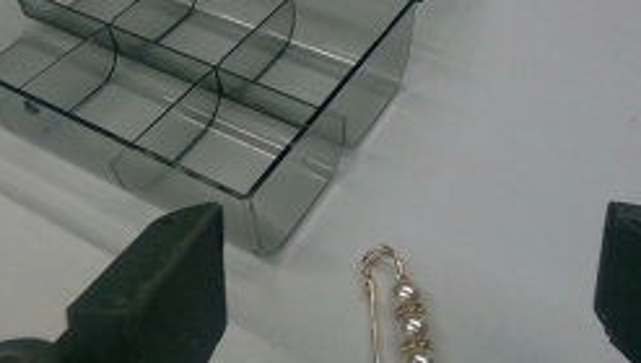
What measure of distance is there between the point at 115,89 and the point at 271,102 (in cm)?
7.9

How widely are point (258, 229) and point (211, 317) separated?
92 millimetres

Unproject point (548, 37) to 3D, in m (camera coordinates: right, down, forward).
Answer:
(0.118, -0.074, 0.285)

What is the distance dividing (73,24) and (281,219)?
15.1cm

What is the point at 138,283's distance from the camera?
0.240 ft

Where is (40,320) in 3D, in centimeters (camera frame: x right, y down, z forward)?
(-9.5, 4.7, 19.6)

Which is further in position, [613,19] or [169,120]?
[613,19]

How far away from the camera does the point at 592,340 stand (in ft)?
0.60

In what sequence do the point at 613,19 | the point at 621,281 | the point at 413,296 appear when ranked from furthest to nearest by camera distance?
the point at 613,19, the point at 413,296, the point at 621,281

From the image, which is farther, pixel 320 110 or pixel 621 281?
pixel 320 110

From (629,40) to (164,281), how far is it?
288 millimetres

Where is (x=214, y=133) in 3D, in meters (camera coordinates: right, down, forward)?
(-0.044, -0.020, 0.244)

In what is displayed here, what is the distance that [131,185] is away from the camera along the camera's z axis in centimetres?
21.7

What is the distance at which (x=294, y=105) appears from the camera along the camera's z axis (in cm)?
23.1

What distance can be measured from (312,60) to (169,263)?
0.682 feet

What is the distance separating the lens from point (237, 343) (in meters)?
0.19

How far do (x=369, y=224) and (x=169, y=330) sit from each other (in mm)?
145

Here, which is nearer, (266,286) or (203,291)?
(203,291)

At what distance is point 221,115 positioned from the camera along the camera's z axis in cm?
24.9

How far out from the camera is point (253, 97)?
0.24 metres

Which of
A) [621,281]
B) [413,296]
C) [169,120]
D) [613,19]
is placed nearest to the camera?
[621,281]

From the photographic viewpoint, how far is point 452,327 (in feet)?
0.62

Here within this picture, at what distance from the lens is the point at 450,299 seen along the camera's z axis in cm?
19.5
